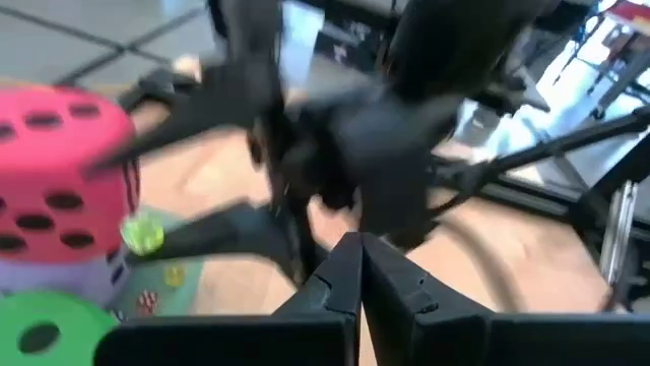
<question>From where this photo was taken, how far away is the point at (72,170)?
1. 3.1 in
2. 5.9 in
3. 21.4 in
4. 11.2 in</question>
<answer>2.</answer>
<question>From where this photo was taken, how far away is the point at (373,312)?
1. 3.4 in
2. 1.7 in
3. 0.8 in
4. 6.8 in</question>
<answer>1.</answer>
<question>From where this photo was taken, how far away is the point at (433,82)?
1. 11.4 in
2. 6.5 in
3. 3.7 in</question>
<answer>2.</answer>
